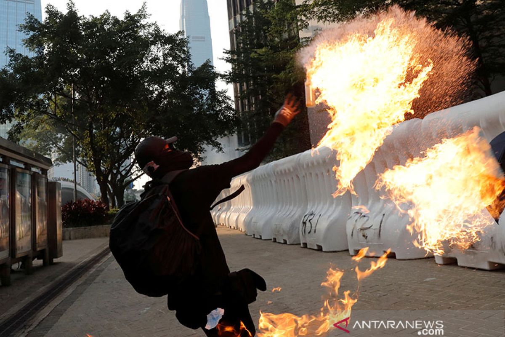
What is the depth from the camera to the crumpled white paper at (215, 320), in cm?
282.0
